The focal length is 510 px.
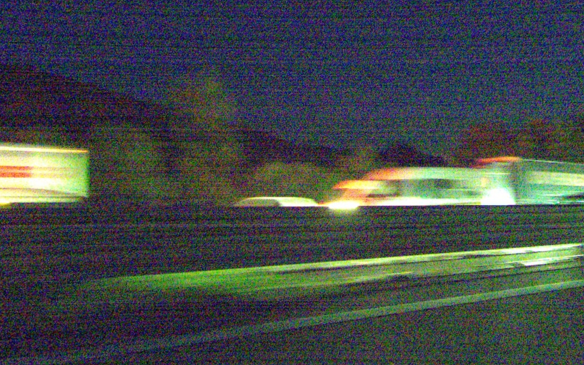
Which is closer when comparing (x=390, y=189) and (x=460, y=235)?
(x=460, y=235)

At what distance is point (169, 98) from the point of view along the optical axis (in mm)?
36572

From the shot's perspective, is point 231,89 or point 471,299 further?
point 231,89

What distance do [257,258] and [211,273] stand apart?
81cm

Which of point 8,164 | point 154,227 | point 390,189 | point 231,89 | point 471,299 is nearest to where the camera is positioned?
point 154,227

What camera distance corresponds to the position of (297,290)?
22.2 ft

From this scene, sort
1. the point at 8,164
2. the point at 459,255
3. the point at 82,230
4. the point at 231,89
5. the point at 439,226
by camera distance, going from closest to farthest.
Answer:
the point at 82,230 < the point at 439,226 < the point at 459,255 < the point at 8,164 < the point at 231,89

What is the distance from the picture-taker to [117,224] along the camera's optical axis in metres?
6.04

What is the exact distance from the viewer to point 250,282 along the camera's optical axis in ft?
23.0

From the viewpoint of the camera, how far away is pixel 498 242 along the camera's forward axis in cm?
921

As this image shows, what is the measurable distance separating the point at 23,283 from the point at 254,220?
8.98 ft

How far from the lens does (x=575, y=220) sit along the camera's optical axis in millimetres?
10519

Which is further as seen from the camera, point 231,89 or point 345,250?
point 231,89

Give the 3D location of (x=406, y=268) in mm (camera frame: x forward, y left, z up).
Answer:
(9184, -2085, -1500)

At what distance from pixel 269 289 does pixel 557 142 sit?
49409 mm

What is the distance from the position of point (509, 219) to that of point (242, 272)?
535 centimetres

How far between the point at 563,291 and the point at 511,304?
1432 millimetres

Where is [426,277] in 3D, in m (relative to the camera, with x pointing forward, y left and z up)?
(8.05, -2.15, -1.46)

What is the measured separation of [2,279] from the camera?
5.51 m

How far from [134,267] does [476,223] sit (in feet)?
19.7

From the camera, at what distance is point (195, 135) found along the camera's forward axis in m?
36.9

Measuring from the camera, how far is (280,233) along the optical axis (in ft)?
23.2

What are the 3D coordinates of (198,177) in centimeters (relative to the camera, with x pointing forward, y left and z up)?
(3310, 598, 32)
